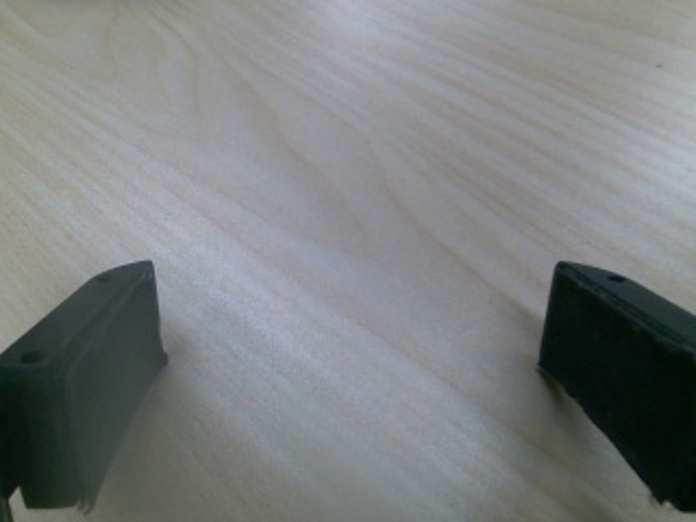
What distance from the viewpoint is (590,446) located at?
0.115 metres

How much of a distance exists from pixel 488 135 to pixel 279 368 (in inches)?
4.15

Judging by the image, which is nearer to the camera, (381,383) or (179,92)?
(381,383)

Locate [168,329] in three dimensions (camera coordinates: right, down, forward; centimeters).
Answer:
(-5.0, 1.9, 12.7)

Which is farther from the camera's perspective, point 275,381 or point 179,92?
point 179,92

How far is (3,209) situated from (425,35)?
0.554ft

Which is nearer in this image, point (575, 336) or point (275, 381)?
point (575, 336)

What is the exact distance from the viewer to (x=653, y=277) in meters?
0.139

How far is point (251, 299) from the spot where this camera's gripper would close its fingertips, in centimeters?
3.3

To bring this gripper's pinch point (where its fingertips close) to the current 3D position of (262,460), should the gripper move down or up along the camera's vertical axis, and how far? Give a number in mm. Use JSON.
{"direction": "down", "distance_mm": 41}

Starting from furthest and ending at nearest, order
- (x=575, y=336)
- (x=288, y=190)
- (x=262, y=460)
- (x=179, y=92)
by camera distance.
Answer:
(x=179, y=92) → (x=288, y=190) → (x=262, y=460) → (x=575, y=336)

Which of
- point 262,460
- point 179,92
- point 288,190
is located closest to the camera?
point 262,460

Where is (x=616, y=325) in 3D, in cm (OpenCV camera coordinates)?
(4.4, 1.0, 8.1)

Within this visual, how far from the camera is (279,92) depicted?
0.175m

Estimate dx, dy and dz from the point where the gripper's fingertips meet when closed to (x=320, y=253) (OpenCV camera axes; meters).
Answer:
(-0.007, -0.009, 0.027)

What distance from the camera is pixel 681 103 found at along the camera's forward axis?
174 millimetres

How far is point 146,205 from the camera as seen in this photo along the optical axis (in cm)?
14.7

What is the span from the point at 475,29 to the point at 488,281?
11.6 centimetres

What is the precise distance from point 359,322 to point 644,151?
11.2cm

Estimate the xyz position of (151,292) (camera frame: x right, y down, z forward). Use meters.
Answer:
(-0.039, 0.006, 0.090)

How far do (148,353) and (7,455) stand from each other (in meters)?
0.031

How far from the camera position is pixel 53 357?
60 mm

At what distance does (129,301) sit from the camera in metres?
0.079

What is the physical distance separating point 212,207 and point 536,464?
0.371 feet

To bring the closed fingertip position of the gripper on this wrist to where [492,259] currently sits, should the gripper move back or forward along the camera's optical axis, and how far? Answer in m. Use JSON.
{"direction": "forward", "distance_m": 0.028}

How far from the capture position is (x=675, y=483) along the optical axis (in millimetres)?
72

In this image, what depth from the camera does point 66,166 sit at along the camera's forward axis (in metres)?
0.155
